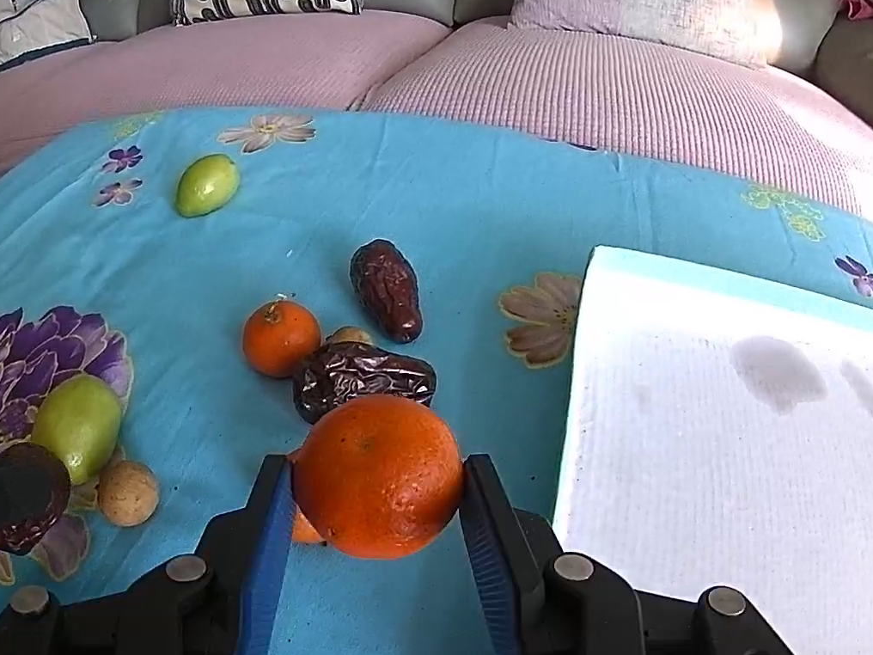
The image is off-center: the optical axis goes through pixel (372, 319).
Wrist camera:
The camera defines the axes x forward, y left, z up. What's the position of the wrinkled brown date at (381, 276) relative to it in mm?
(250, -5, 28)

